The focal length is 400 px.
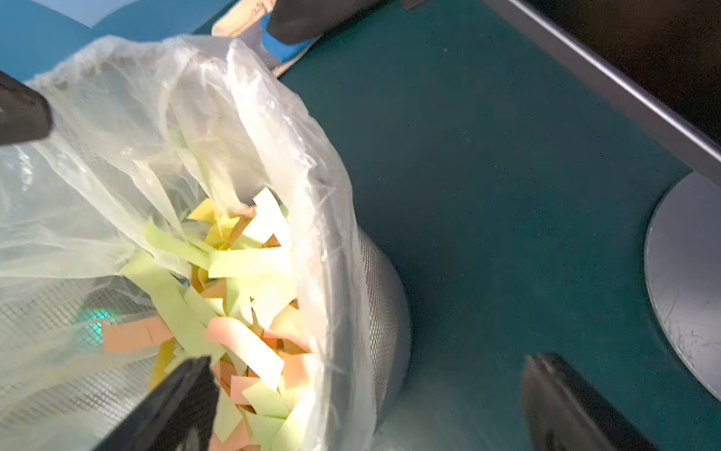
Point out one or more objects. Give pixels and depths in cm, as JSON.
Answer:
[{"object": "paper strips", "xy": [234, 289], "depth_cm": 34.6}]

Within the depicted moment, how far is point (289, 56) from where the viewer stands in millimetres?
488

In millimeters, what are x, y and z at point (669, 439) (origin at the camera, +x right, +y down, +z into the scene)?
(228, 143, 324)

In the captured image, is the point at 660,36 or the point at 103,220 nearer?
the point at 660,36

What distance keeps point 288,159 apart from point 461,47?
1.186 feet

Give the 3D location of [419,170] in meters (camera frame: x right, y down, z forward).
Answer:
(0.063, -0.057, 0.421)

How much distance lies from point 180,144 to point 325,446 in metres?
0.161

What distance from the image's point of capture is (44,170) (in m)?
0.214

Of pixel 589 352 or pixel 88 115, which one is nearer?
pixel 88 115

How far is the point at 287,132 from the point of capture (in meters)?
0.145

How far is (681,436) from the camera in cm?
32.2

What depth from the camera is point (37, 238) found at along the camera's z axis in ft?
0.742

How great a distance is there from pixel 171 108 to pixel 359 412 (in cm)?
15.3

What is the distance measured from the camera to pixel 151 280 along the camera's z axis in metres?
0.318

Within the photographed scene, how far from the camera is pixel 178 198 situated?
0.278 m

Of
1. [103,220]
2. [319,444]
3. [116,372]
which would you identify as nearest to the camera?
[319,444]

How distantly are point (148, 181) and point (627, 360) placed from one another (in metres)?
0.377

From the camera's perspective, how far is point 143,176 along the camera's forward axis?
248 mm
